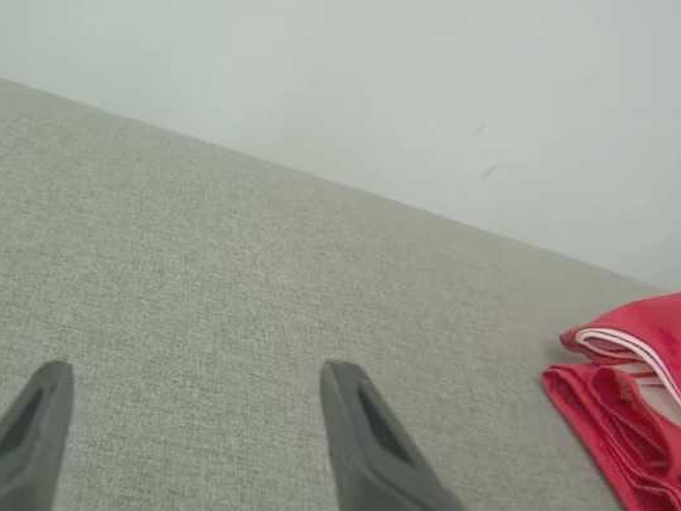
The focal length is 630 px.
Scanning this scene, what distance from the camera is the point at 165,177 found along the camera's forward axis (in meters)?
0.332

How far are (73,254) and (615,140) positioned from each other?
57.6 centimetres

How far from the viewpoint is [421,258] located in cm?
37.8

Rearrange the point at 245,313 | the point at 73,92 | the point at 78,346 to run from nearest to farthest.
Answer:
1. the point at 78,346
2. the point at 245,313
3. the point at 73,92

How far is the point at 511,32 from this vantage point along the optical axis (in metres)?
0.602

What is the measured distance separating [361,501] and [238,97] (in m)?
0.543

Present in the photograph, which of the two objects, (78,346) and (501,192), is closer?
(78,346)

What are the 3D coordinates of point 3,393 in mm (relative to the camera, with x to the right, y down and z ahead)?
(-103, 42, 173)

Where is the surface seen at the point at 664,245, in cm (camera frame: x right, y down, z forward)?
(33.5, -0.8, 75.4)

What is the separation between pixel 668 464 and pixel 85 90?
0.511m

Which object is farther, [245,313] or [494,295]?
[494,295]

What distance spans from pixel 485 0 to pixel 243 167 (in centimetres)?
30.3

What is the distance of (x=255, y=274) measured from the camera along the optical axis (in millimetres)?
282

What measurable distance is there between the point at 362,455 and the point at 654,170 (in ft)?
2.292

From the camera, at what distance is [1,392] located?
173 mm

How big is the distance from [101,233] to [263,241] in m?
0.083

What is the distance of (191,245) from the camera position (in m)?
0.282

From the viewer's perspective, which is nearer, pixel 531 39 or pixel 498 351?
pixel 498 351

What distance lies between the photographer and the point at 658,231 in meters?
0.742

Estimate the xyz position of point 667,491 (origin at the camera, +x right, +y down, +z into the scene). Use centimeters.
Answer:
(12.5, 9.2, 26.6)

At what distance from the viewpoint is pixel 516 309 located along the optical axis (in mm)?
370

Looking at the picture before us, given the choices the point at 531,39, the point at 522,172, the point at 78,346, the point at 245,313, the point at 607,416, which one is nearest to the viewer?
the point at 78,346

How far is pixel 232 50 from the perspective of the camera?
0.559 metres
